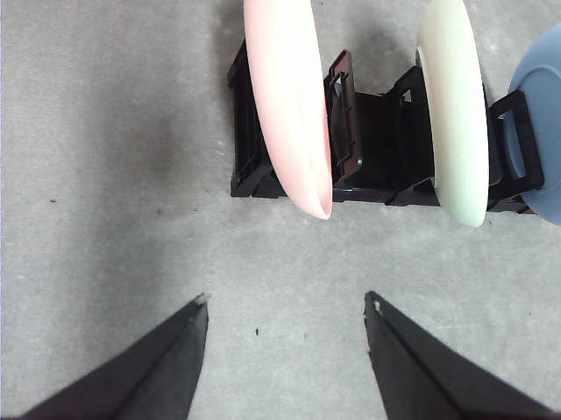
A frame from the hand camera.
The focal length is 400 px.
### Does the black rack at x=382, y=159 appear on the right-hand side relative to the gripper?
Yes.

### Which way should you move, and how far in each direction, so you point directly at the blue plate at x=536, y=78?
Right 9.7 inches, then up 2.2 inches.

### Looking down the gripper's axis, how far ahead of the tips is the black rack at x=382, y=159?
~11.8 inches.

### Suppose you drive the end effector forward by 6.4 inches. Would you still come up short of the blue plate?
Yes.

